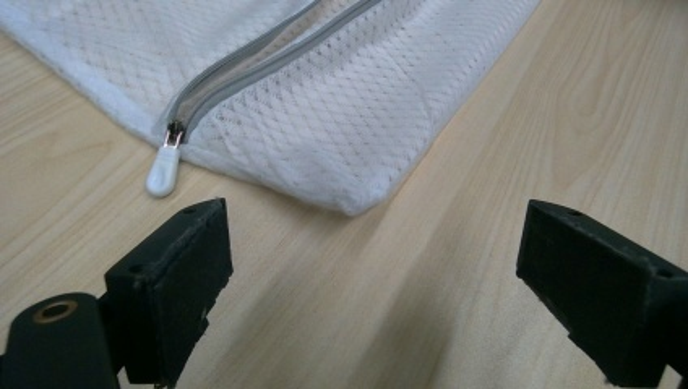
### Could you check if pixel (44, 98) is closer to the camera than 10 centimeters?
No

### Does the camera see pixel (310, 62) at a greater distance than pixel (51, 211)?
Yes

### If I'm looking through this camera, how far away is pixel (664, 70), in cm? No need to be exact.
Roughly 20 centimeters

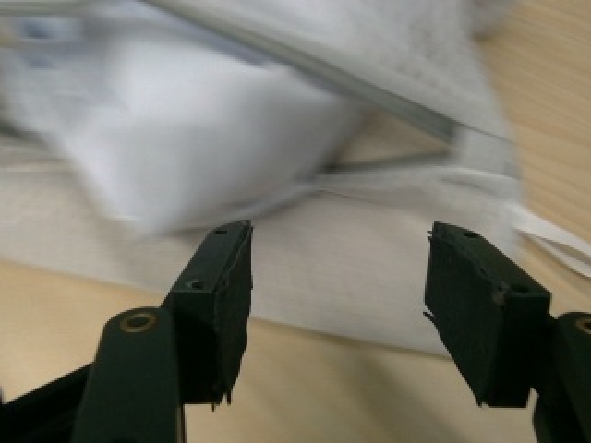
### Could you check if pixel (122, 246) is closer to the camera than 20 centimeters?
Yes

### Does the camera see pixel (540, 194) at a greater distance than pixel (370, 327)?
Yes

### If I'm looking through this camera, how far away is pixel (510, 347), in cm? No need to be exact.
Roughly 7 centimeters

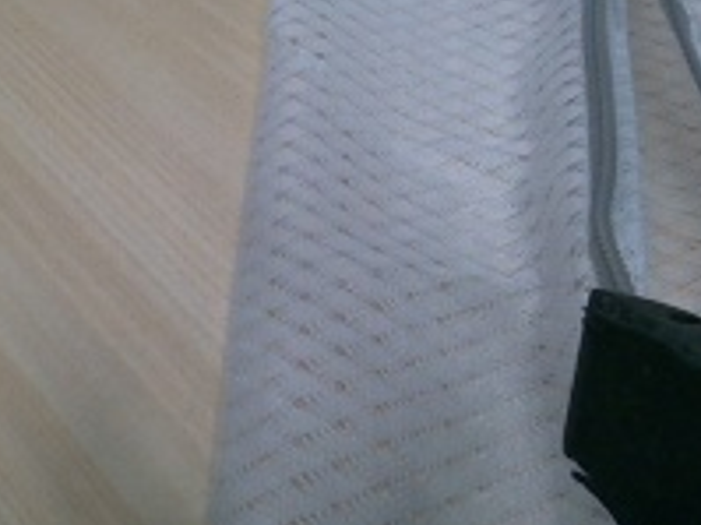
### Could you check if pixel (565, 220) is closer to the camera than 21 centimeters?
Yes

### Does the camera see pixel (47, 199) at a greater distance than pixel (51, 491)?
Yes

### If I'm looking through this camera, how far away is pixel (565, 146), in cm? No need to be exact.
Roughly 18 centimeters

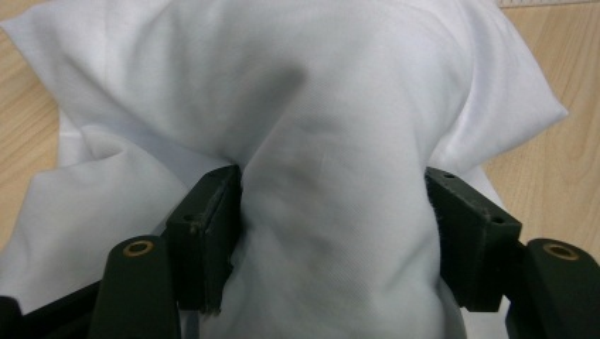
### Could you check if pixel (551, 178) is closer to the camera than 30 centimeters?
Yes

### Does the camera see pixel (195, 117) at a greater distance than pixel (420, 206)?
Yes

### If I'm looking through this camera, how far away is pixel (575, 68), in cm? No need to be exact.
Roughly 17 centimeters

